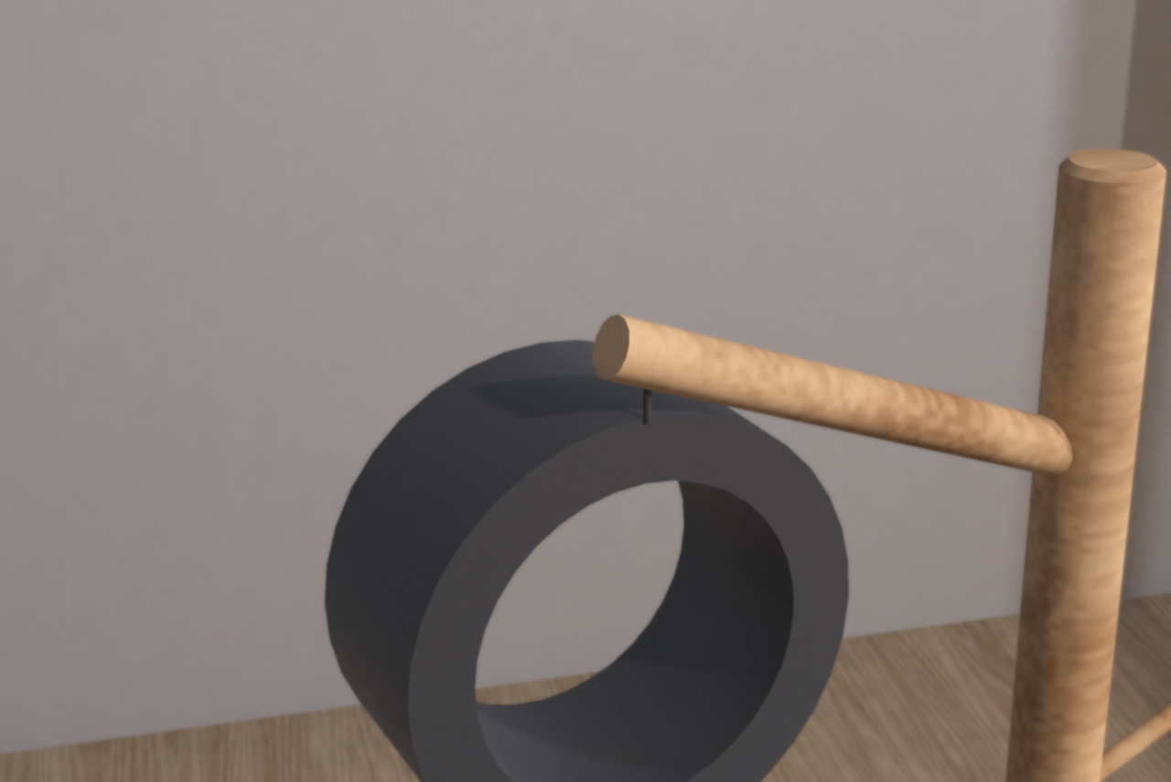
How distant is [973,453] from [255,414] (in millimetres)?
2260

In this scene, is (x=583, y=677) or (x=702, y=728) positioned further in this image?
(x=583, y=677)

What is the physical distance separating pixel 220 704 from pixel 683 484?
2423 millimetres

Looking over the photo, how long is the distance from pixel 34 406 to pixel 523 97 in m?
0.778

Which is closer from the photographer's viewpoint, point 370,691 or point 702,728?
point 370,691

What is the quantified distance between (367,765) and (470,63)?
39.07 inches

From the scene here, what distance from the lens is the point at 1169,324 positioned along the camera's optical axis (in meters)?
2.910

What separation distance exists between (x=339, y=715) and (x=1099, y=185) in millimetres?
2491

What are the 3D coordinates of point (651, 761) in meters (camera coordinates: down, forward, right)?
(0.083, 0.420, 0.015)

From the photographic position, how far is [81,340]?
2.507 metres

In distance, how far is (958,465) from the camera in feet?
9.556

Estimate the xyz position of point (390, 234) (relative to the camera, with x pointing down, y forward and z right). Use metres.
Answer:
(-0.212, 2.555, -0.266)

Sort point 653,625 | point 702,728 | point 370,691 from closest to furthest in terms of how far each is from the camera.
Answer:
point 370,691 → point 702,728 → point 653,625

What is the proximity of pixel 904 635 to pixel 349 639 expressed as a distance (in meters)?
2.667

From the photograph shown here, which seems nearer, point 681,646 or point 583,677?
point 681,646

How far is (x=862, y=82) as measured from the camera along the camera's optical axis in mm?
2639

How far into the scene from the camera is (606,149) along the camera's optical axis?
258.5 centimetres

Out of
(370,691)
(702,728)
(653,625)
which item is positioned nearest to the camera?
(370,691)

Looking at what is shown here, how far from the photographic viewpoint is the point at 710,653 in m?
0.434

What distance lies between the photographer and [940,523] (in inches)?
115.92

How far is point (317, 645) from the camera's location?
276.0 centimetres

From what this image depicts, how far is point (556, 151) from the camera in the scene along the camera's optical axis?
8.427 ft

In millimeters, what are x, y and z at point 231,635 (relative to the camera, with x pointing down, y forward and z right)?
(355, 2721, -512)
